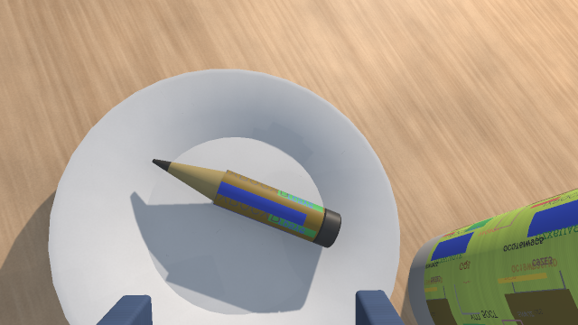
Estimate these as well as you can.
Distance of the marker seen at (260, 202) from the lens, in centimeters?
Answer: 16.7 cm
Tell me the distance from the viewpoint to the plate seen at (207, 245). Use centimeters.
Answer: 17.3 cm
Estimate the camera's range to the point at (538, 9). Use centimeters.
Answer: 32.2 cm
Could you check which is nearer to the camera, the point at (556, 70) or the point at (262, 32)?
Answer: The point at (262, 32)
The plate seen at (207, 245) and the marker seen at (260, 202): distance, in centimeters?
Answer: 3.4 cm
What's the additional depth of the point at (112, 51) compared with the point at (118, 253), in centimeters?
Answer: 4.8 cm
